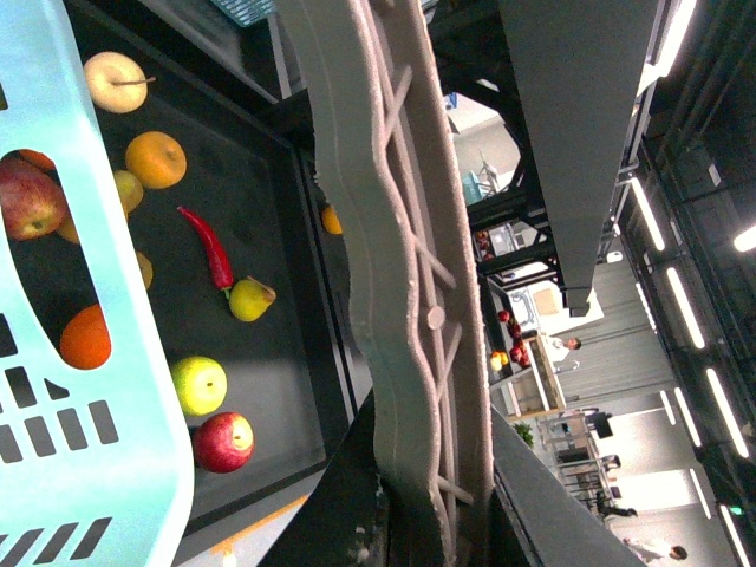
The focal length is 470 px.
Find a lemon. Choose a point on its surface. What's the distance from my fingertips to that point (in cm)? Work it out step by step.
Where the fingertips would meet: at (419, 388), depth ≈ 10.2 cm
Lemon: at (251, 298), depth ≈ 76.8 cm
Forward = object depth - fingertip depth = 76.8 - 10.2 = 66.6 cm
Right of the fingertips ≈ -21.6 cm
Down from the fingertips ≈ -0.7 cm
Total distance = √(forward² + right² + down²) = √(66.6² + (-21.6)² + (-0.7)²) = 70.0 cm
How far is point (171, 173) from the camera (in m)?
0.678
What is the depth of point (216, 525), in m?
0.594
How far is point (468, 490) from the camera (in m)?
0.070
